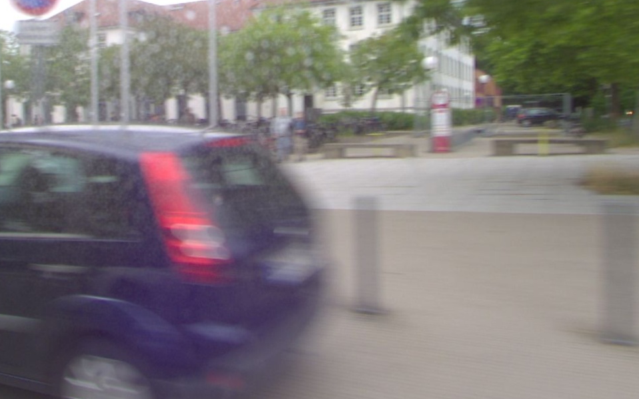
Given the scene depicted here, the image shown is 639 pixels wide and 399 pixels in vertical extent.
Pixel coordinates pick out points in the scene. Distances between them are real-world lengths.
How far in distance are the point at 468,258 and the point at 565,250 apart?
107cm

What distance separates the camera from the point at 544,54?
1331 inches

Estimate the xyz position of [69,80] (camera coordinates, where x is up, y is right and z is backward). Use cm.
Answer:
(634, -1393, -3457)

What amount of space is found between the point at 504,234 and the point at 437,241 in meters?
0.88

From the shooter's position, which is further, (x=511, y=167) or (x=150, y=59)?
(x=150, y=59)

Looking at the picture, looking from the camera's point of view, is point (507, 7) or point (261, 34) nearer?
point (507, 7)

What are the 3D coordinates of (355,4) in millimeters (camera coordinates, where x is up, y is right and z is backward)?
(16754, 3155, -59051)

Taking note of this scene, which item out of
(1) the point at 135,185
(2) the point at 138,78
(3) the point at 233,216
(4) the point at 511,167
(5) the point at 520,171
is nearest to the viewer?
(1) the point at 135,185

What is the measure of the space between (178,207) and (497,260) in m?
4.75

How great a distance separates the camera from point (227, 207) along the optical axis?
10.6 ft

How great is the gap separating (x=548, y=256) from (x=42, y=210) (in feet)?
17.6

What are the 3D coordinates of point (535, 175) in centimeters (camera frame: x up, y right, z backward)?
(54, 452, -1517)

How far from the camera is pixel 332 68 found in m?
27.1

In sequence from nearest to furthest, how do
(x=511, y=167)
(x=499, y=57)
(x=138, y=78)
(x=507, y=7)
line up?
(x=507, y=7) < (x=511, y=167) < (x=138, y=78) < (x=499, y=57)

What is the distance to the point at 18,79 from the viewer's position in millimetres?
32361

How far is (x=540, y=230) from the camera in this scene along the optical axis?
8.48 m

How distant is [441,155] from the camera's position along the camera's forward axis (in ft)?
78.6

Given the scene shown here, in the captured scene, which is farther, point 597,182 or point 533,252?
point 597,182

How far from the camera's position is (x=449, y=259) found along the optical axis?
7.01 m

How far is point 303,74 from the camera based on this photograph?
2686 cm

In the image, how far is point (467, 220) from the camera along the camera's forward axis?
30.3 ft

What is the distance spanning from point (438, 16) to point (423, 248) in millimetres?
8438

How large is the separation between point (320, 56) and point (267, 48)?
102 inches
